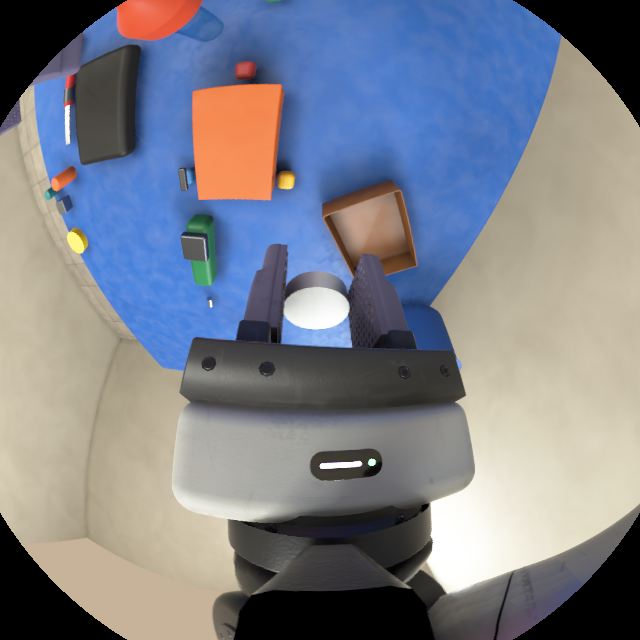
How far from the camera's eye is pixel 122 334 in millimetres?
2090

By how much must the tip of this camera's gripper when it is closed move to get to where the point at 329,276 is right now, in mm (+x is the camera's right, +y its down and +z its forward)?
(5, 2, -2)

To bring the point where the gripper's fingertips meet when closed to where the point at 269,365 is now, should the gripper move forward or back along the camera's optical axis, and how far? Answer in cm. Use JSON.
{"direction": "back", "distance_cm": 6.6}

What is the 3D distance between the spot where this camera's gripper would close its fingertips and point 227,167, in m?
0.273

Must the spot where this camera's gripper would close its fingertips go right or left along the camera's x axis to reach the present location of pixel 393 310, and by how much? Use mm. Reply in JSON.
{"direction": "right", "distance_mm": 31}

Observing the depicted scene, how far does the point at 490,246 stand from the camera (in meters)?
1.029

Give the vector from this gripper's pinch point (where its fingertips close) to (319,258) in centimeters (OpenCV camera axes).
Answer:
(-0.1, -10.9, 35.6)

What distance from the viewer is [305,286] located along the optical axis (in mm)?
121

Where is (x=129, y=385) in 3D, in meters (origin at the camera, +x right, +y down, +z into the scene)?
(-2.192, 0.754, 1.861)

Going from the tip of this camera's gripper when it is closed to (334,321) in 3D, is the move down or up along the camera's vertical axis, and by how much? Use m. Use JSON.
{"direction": "down", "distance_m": 0.028}

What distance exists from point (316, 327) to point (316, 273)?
0.039 m

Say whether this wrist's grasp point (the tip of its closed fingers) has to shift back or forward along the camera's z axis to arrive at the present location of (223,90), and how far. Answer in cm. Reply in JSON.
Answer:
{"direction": "forward", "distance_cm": 3.3}

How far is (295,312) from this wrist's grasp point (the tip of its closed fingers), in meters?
0.027

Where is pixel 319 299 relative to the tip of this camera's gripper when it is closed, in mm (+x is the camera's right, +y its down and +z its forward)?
(0, 15, -3)

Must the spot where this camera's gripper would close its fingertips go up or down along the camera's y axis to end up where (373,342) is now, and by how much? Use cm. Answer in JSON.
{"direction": "down", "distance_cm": 3.6}

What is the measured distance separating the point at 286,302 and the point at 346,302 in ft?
0.114

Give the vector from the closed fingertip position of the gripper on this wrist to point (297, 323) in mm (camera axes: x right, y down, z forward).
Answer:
(-15, 29, 17)

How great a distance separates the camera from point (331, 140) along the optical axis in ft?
0.918

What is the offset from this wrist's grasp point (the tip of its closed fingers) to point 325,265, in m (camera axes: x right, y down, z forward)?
(0.012, -0.097, 0.372)
